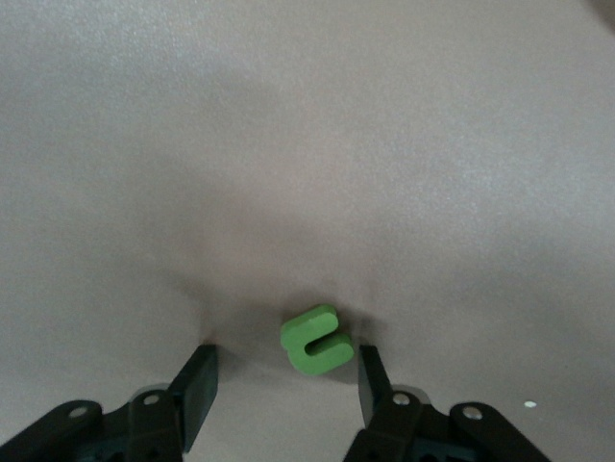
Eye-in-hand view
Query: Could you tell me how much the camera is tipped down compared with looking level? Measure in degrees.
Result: 78°
